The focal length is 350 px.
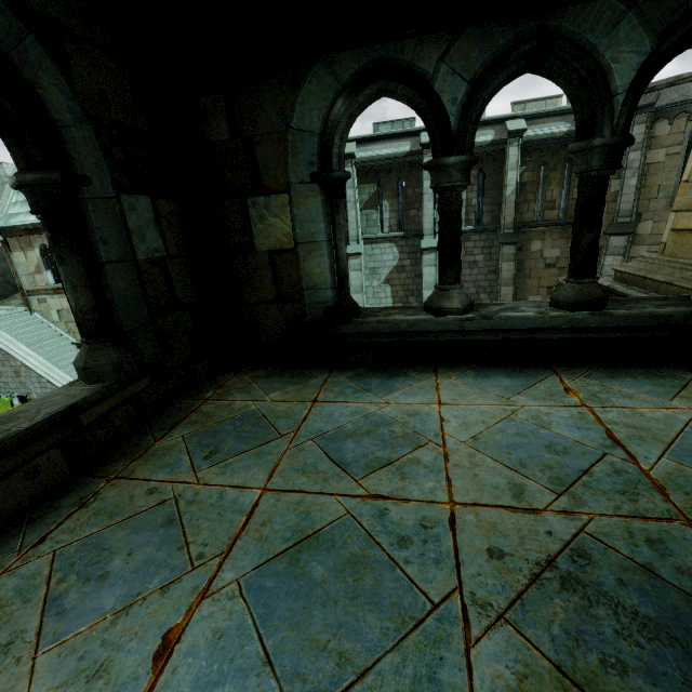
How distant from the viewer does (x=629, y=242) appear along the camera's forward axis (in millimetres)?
13906

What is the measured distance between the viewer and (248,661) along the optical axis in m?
1.00

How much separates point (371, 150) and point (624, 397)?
56.3 feet

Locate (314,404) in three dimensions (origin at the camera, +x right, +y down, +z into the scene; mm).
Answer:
(-224, 414, 2432)

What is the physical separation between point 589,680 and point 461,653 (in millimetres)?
318

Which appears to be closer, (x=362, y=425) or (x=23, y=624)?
(x=23, y=624)

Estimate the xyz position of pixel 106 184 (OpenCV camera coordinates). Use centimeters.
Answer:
(-146, -99, 211)

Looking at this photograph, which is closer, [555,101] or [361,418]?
[361,418]

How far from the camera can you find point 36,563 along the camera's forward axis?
1.38 m

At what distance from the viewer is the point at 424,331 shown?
2.81 m

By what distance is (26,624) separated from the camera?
45.6 inches

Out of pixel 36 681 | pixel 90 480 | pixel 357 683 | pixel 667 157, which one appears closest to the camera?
pixel 357 683

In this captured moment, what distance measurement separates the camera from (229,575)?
126cm

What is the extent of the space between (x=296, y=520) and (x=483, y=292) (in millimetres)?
17762

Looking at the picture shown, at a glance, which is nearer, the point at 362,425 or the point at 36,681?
the point at 36,681

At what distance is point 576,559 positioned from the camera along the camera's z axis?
3.96 ft

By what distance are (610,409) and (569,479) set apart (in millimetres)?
791

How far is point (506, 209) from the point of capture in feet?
52.1

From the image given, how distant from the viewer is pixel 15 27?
164 centimetres

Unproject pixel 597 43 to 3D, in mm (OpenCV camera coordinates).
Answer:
(1496, -1798, 2059)

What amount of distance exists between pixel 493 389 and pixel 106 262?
2634 mm

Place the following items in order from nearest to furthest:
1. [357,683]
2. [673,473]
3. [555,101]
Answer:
[357,683] → [673,473] → [555,101]

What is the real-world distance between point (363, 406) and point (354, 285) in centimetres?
1609
